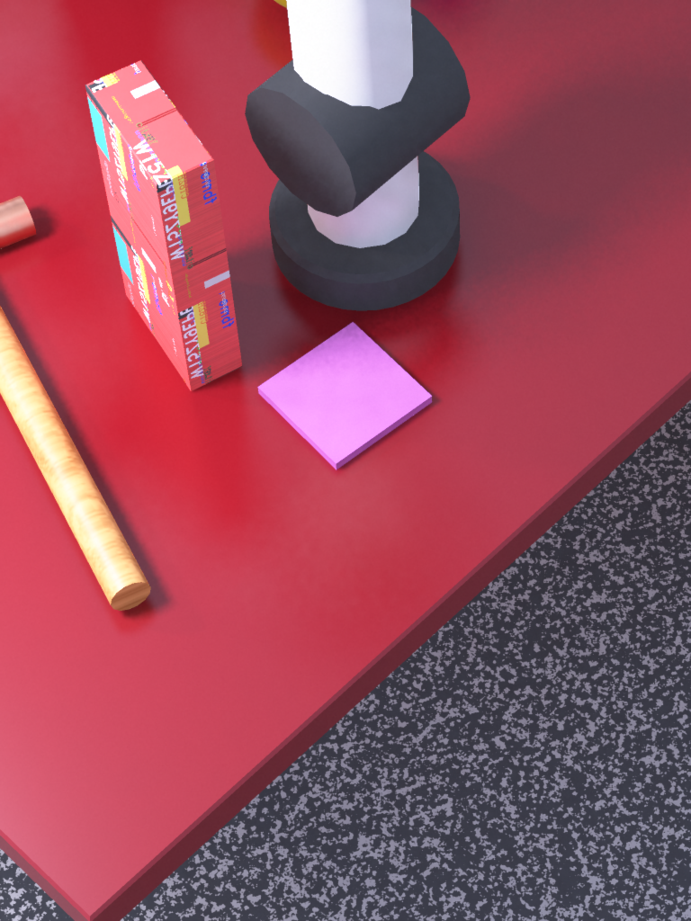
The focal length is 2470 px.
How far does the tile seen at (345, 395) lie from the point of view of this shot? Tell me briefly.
From where the picture was taken, the tile seen at (345, 395) is about 1.49 meters away.
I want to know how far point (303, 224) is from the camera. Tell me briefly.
From the lens, point (303, 224) is about 1.53 meters away.
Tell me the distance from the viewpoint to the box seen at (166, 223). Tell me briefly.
The z-distance from the camera to the box seen at (166, 223) is 1.37 meters.
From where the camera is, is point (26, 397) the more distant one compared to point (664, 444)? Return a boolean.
false
